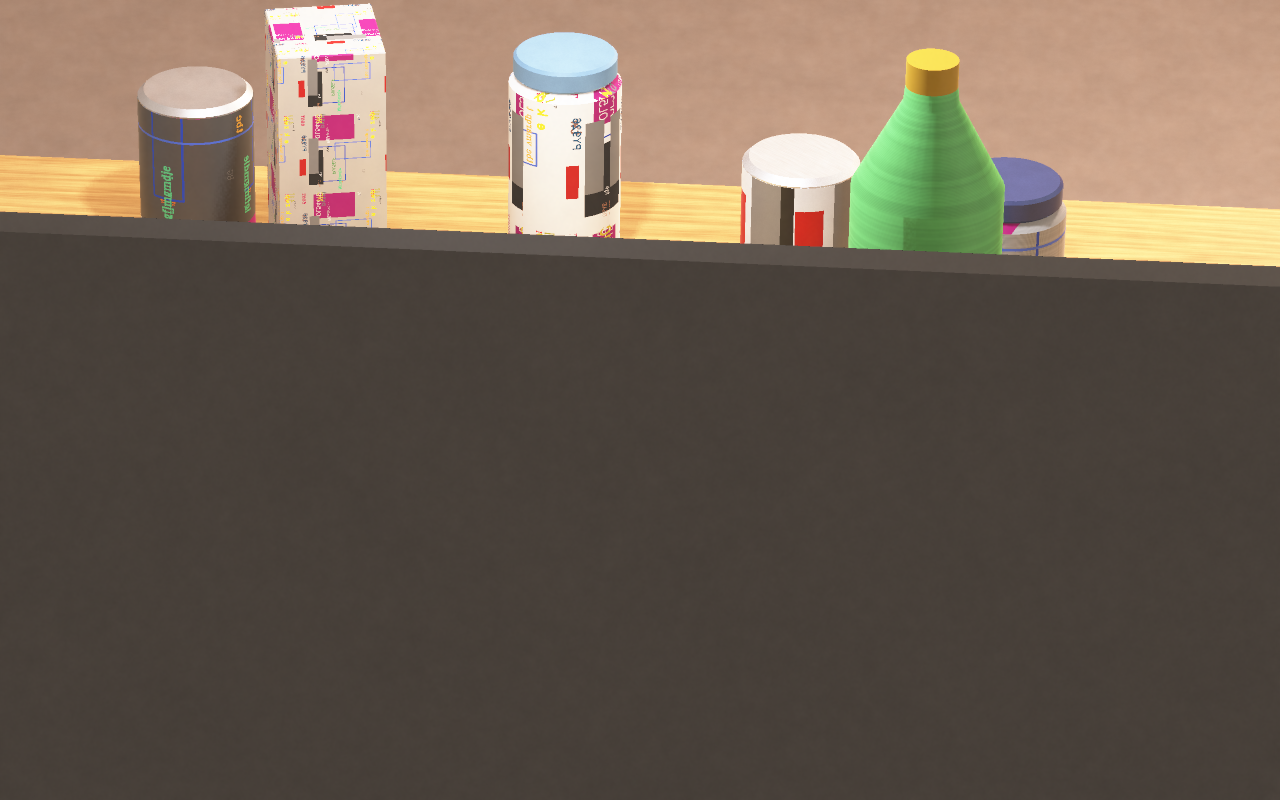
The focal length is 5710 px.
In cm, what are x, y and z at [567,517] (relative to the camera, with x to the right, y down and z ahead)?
(-3.3, 5.3, 257.3)

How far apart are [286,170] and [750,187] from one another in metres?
0.289

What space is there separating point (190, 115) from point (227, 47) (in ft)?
6.981

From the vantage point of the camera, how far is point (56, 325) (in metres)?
2.545

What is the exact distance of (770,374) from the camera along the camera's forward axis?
8.306ft

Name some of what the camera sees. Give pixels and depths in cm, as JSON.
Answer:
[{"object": "can", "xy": [196, 145], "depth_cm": 362.5}]

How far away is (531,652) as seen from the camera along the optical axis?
260.7 centimetres

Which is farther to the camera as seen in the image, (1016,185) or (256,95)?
(256,95)

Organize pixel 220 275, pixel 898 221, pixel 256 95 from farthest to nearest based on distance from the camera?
pixel 256 95 → pixel 898 221 → pixel 220 275

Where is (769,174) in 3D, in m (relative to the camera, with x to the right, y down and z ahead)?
(0.080, -0.140, 3.546)

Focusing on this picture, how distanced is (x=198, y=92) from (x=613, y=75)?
0.873ft

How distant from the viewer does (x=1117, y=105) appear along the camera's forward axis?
18.503 ft

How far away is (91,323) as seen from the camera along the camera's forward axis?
100.13 inches

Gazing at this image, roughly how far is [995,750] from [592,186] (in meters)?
1.077

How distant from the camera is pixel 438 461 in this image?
8.411ft

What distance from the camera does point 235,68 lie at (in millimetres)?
5689

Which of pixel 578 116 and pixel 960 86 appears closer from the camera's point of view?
pixel 578 116

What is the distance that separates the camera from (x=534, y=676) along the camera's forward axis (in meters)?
2.613
